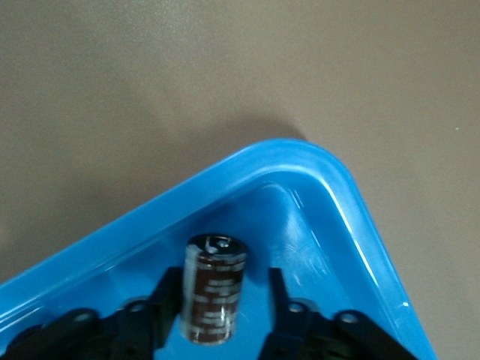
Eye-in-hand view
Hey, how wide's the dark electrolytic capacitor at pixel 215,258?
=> Somewhere near 1.1 inches.
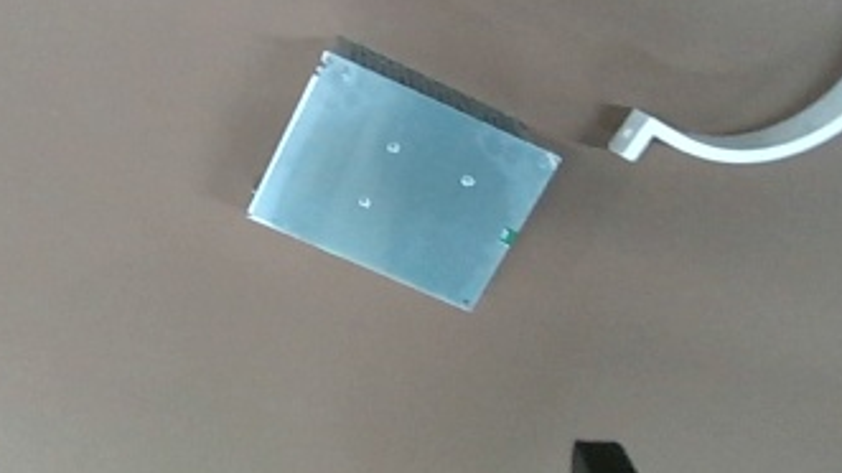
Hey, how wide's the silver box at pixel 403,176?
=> Somewhere near 5.1 inches.
